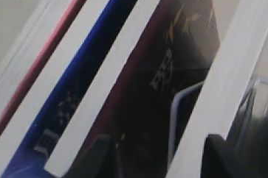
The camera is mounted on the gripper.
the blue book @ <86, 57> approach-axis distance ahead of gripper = 0.074 meters.
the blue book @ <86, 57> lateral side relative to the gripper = Left.
